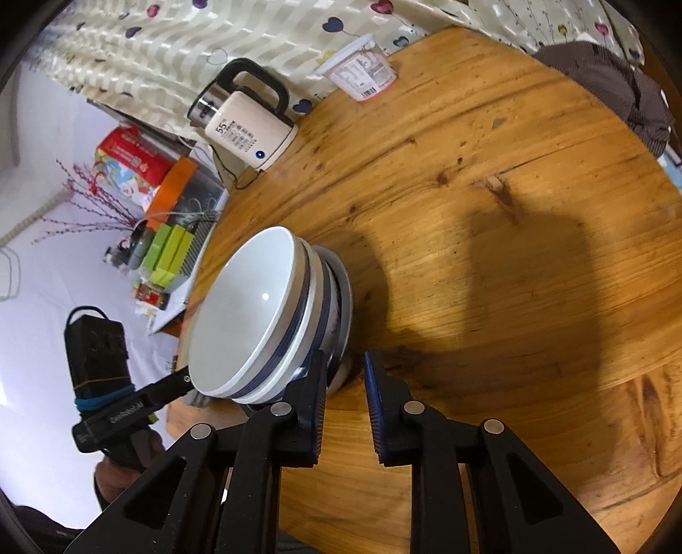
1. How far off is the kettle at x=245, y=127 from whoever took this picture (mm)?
about 445mm
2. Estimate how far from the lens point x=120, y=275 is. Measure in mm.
about 979mm
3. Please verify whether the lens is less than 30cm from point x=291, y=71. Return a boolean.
false
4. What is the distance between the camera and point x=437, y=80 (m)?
about 0.236m
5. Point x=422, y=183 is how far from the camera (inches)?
about 7.5in
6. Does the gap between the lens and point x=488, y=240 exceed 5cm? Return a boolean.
true
